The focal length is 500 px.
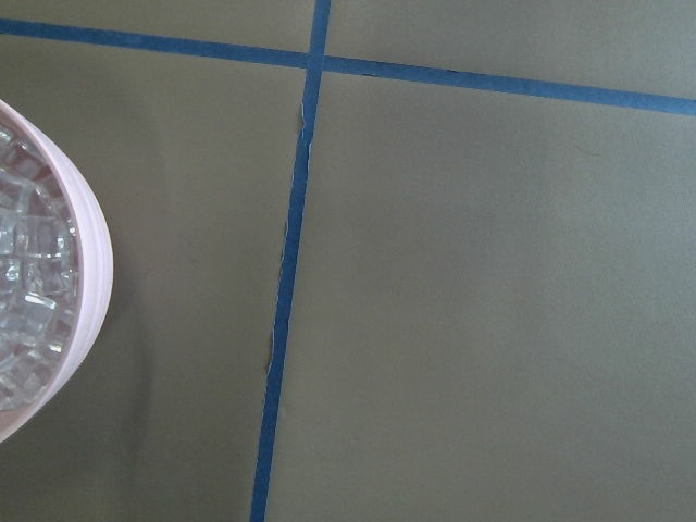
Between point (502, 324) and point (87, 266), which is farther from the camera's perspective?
point (502, 324)

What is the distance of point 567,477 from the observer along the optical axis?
0.33m

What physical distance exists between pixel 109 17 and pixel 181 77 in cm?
6.2

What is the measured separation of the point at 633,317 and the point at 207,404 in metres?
0.29

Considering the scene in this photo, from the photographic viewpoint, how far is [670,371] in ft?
1.08

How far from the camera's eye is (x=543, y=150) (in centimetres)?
32.8

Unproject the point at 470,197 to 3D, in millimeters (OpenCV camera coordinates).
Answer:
(79, -41, 329)

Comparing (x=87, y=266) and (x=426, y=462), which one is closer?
(x=87, y=266)

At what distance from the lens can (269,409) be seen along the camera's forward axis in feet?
1.09

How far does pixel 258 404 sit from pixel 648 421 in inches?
10.13

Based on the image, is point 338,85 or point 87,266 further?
point 338,85

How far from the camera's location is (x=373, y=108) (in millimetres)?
329

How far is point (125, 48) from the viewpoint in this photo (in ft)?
1.08

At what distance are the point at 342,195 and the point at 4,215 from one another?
0.19 metres

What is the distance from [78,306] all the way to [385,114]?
0.21m

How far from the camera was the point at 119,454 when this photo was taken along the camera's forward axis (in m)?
0.34

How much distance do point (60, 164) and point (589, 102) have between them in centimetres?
31.3

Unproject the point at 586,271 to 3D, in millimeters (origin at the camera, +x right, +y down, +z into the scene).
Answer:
(155, 8, 329)

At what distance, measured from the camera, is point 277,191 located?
0.33 metres

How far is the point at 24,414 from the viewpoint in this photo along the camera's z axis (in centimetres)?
23.9

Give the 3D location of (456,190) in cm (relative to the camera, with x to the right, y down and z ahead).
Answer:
(7.0, -4.5, 32.9)
